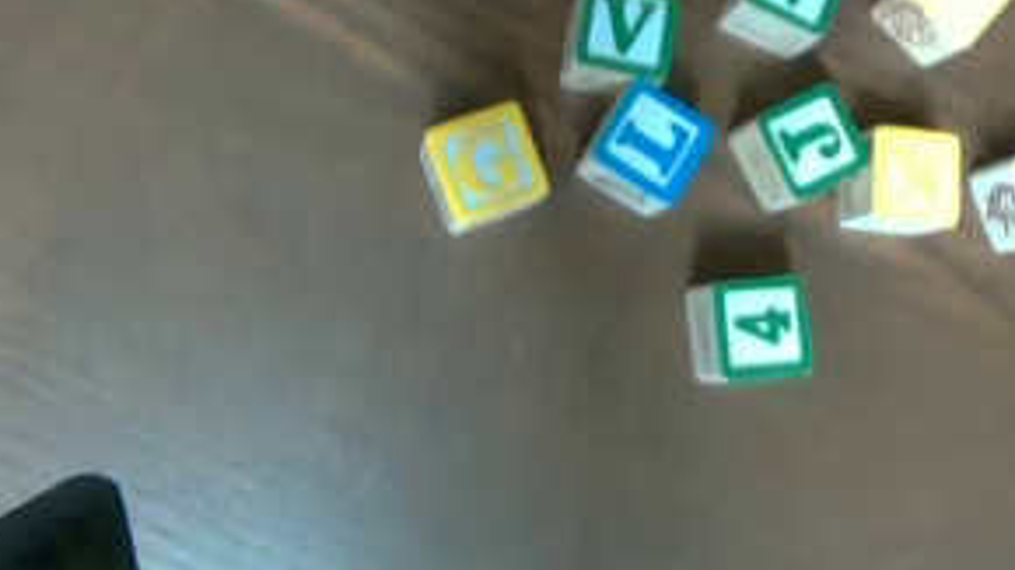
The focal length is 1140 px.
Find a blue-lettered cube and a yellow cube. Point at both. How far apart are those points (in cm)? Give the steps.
Blue-lettered cube: at (652, 141), depth ≈ 35.1 cm
Yellow cube: at (901, 197), depth ≈ 36.6 cm
Difference across the image ≈ 8.2 cm
Depth difference = 36.6 - 35.1 = 1.5 cm
Straight-line distance = √(difference across the image² + depth difference²) = √(8.2² + 1.5²) = 8.3 cm
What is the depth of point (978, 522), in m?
0.384
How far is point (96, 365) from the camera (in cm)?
33.4
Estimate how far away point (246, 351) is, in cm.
34.4
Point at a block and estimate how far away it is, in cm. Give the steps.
Position in the image: (481, 155)
Edge pixels: (430, 186), (532, 149)
Apparent span = √((532 - 430)² + (186 - 149)²) = 109 px
True span ≈ 3.2 cm
Distance = focal length × true span / apparent span = 1140 × 3.2 / 109 = 33.5 cm
